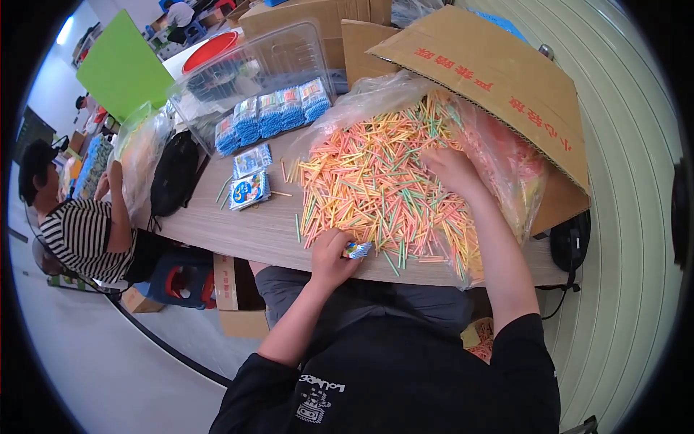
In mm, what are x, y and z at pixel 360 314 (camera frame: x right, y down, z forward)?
(25, 218, 452)

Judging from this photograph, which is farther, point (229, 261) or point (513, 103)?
point (229, 261)

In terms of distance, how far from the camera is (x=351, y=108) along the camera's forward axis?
0.392m

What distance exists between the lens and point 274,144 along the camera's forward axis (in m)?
0.544

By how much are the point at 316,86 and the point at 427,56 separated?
337 millimetres

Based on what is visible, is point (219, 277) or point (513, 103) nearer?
point (513, 103)

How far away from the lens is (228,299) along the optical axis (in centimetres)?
78.9

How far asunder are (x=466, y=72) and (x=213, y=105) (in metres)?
0.682

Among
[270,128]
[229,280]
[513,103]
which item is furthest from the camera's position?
[229,280]

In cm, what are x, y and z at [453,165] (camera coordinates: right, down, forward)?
(18.6, -8.8, 36.1)

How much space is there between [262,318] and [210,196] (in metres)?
0.515

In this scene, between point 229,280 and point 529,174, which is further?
point 229,280

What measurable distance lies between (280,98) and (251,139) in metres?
0.133

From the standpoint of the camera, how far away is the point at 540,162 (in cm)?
34.0

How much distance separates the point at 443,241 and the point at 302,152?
378 millimetres

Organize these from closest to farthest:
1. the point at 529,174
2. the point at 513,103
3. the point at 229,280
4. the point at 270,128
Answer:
the point at 513,103 < the point at 529,174 < the point at 270,128 < the point at 229,280

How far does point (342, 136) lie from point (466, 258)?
1.281ft

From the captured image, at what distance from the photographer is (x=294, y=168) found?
515mm

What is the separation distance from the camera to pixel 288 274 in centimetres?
52.0

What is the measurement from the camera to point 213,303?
3.326ft

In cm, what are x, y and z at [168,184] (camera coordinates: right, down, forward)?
(-60.4, -10.1, 56.0)

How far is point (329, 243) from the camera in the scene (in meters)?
0.383

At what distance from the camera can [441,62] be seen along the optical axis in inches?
9.98
